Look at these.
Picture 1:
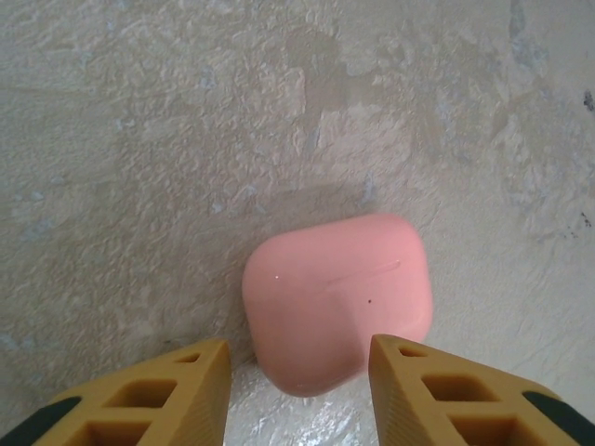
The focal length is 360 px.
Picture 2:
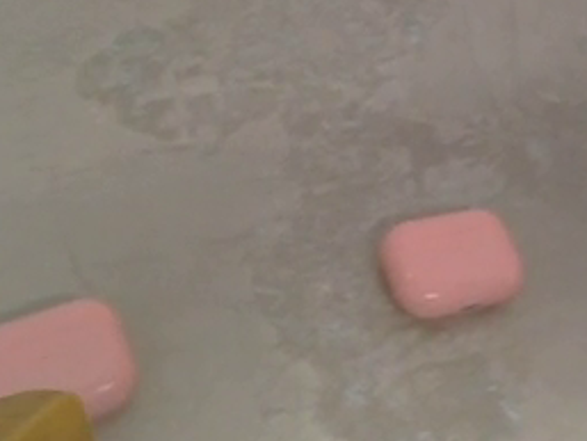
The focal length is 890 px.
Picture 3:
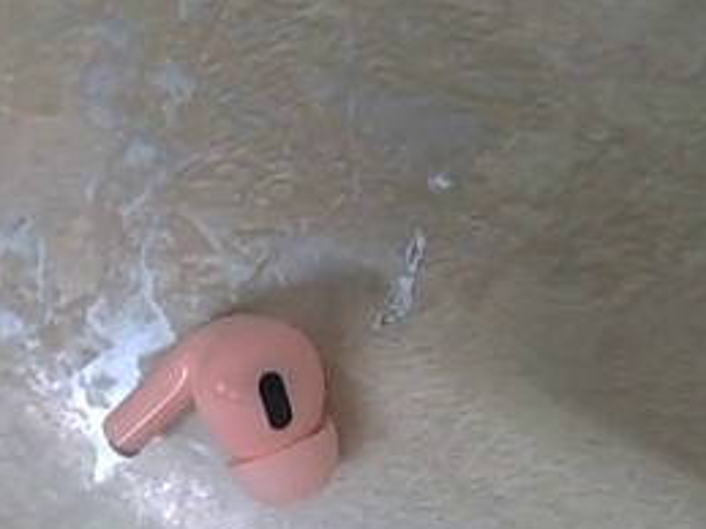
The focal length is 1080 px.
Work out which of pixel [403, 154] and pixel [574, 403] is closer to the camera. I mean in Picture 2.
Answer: Pixel [574, 403].
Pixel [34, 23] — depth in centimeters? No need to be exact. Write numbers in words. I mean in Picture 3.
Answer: Fourteen centimetres.
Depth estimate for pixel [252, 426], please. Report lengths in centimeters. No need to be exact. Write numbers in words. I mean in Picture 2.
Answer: Thirty-six centimetres.
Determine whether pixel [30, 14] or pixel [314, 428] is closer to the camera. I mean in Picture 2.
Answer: Pixel [314, 428].
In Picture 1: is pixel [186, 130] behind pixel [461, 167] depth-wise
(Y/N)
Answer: N.
